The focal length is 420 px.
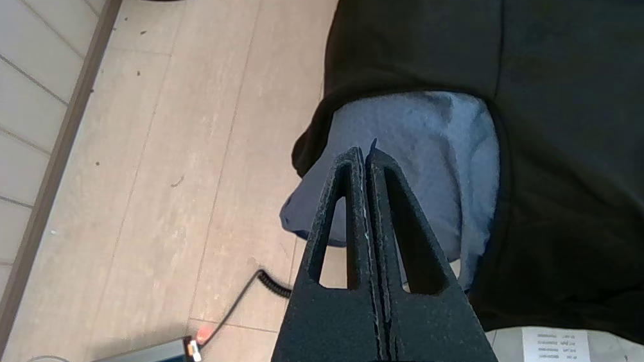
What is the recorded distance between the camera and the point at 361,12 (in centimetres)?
43.0

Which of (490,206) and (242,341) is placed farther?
(242,341)

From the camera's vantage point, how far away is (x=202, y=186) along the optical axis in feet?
3.346

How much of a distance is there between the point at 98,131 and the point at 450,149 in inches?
39.04

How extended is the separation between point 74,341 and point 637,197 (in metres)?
1.101

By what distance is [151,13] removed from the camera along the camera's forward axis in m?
1.140

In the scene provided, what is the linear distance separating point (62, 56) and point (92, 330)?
2.167 feet

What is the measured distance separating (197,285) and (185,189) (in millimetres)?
233

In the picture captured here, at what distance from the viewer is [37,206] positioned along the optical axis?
3.375ft

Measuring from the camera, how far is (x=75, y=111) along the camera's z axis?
3.522 feet

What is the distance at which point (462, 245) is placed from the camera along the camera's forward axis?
0.413 meters

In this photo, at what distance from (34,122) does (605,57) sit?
3.647 ft

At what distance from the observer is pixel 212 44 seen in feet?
3.613

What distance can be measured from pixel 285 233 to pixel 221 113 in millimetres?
345

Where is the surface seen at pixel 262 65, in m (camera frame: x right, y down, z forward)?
(-0.152, -0.296, 1.075)

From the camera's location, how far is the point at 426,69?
375mm

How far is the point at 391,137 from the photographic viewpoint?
396mm

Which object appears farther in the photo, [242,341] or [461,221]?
[242,341]

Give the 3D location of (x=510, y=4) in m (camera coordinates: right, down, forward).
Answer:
(0.178, -0.167, 0.389)

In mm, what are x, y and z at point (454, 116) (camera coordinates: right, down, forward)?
(118, -57, 369)

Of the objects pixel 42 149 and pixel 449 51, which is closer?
pixel 449 51
